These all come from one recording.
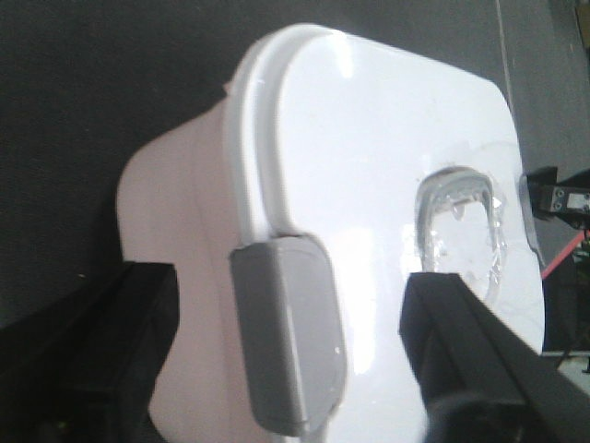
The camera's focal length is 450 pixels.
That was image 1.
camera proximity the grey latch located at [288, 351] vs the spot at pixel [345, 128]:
the grey latch located at [288, 351]
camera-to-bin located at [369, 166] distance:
200 mm
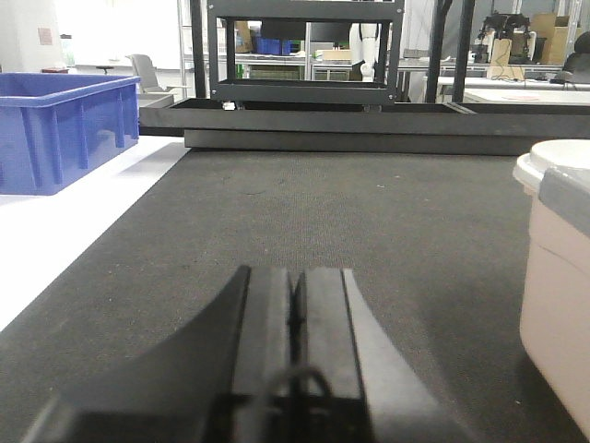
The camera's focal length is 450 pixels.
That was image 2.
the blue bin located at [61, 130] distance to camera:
765 mm
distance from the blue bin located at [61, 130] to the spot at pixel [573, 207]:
751 mm
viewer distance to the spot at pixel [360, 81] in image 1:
207 mm
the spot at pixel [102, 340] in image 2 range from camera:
367 mm
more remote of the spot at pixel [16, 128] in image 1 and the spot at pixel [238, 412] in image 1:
the spot at pixel [16, 128] in image 1
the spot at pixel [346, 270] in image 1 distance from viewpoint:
179 mm
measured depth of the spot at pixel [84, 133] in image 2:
837 mm
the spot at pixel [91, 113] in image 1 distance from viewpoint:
290 mm
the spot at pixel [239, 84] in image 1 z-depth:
172 mm
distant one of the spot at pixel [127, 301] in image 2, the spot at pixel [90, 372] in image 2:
the spot at pixel [127, 301] in image 2
